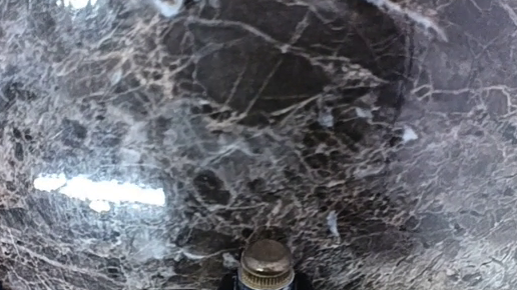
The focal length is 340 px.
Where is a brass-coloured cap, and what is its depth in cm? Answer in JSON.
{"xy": [266, 262], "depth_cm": 8.6}
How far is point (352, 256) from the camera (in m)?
0.093
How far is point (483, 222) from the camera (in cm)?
9.2
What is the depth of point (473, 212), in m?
0.090
